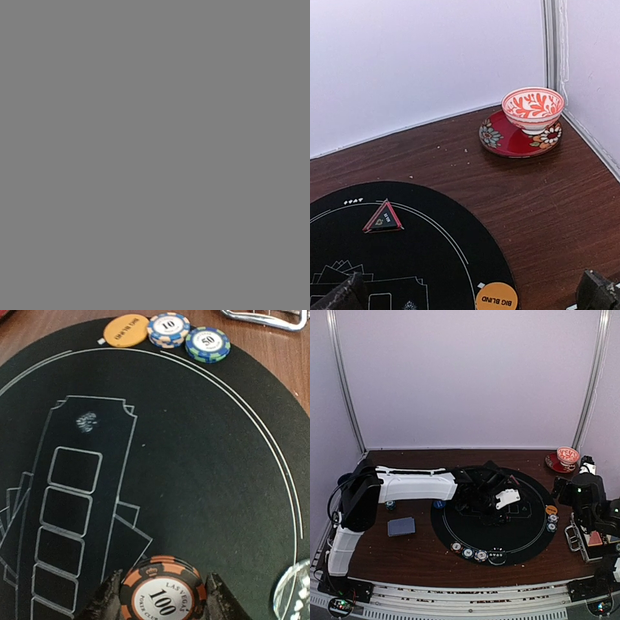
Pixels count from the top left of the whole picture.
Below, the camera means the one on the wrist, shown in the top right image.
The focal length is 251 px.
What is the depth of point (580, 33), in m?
0.423
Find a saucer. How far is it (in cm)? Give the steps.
Pixel: (519, 141)
Edge pixels: (479, 129), (556, 144)
Size in pixels = √((556 - 479)² + (144 - 129)²) = 78 px
True size ≈ 14.9 cm
Depth = focal length · true size / size in pixels = 251 · 14.9 / 78 = 47.9 cm
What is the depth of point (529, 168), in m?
0.411
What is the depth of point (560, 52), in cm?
51.8
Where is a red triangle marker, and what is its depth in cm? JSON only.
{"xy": [384, 217], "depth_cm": 37.4}
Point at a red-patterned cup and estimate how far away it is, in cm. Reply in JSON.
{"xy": [532, 108], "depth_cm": 48.7}
